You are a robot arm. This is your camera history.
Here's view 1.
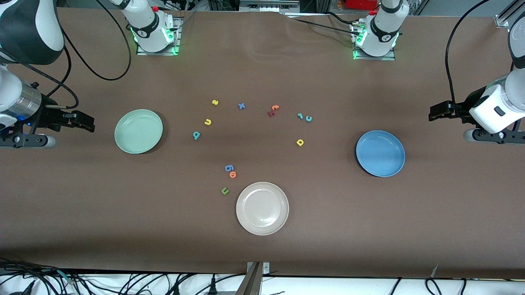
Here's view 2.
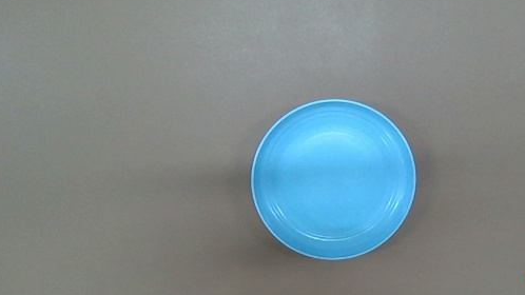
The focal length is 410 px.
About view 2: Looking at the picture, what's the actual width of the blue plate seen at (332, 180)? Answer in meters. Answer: About 0.198 m
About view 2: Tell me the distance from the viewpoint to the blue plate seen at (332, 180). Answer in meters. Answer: About 0.512 m
